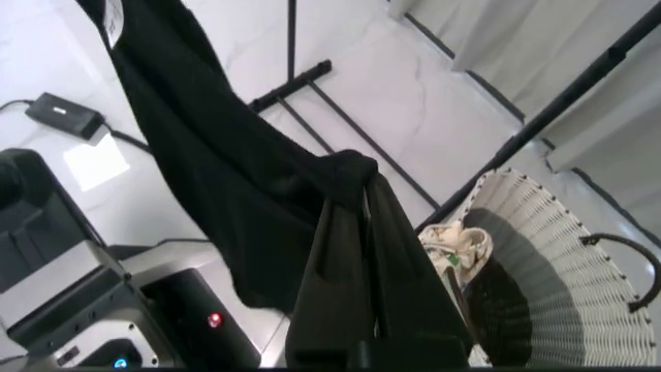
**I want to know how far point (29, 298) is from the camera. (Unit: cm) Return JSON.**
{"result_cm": 47.0}

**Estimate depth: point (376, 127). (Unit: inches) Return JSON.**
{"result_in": 50.1}

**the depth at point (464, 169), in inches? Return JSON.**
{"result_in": 48.7}

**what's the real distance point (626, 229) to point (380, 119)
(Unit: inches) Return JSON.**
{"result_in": 38.5}

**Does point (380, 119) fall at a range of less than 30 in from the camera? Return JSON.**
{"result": false}

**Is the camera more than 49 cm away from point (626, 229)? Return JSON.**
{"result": true}

